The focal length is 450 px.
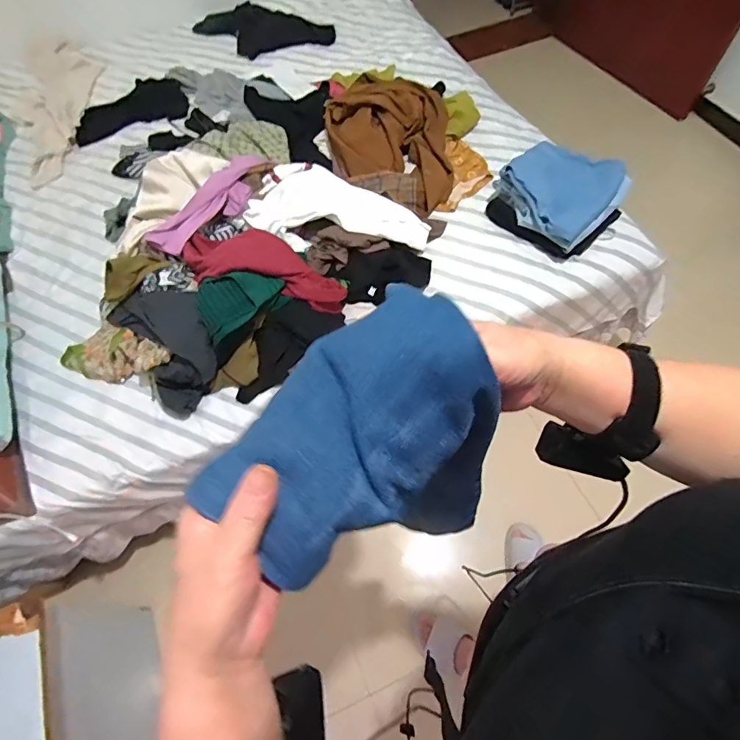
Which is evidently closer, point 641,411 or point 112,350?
point 641,411

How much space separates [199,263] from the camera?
36.80 inches

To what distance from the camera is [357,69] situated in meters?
1.549

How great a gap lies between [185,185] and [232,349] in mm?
480

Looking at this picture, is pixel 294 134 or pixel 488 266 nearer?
pixel 488 266

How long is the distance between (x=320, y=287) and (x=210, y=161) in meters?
0.439

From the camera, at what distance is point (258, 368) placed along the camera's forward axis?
39.32 inches

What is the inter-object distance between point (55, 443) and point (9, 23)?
197.1 cm

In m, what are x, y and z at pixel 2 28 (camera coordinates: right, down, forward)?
(-1.478, -1.375, 1.814)

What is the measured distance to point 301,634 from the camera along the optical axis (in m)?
1.147

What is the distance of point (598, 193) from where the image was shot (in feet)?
3.704

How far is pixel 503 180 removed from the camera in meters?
1.118

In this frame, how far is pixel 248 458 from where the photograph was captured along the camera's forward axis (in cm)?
28.0

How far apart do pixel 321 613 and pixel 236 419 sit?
599 mm

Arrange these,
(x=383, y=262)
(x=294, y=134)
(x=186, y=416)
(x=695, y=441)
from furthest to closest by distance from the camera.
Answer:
(x=294, y=134) → (x=383, y=262) → (x=186, y=416) → (x=695, y=441)

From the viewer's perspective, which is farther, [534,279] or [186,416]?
[534,279]

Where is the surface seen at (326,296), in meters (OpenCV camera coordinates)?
(-0.097, -0.163, 1.002)

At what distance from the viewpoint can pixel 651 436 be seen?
31.8 centimetres

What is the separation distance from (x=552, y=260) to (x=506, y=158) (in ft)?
1.231

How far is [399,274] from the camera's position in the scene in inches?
43.88

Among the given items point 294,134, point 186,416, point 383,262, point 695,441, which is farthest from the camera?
point 294,134

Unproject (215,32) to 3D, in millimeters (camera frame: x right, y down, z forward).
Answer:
(-594, -1293, 1729)

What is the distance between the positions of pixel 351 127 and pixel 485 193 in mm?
410
